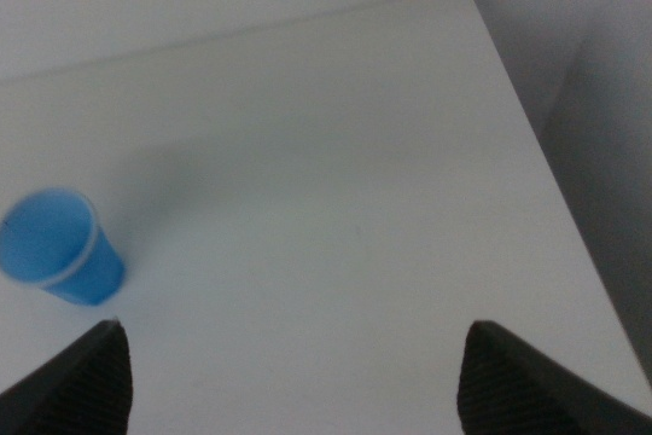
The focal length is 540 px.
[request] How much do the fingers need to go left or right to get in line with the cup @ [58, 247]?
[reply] 6.4 in to the left.
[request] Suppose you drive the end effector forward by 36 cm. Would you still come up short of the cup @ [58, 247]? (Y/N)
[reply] N
